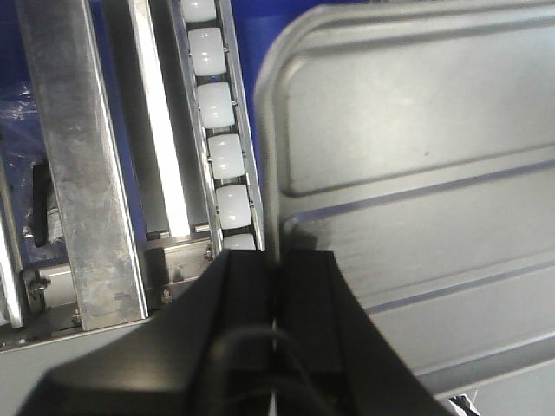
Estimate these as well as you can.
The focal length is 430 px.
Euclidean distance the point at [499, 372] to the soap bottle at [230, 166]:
no soap bottle in this image
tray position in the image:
[416, 156]
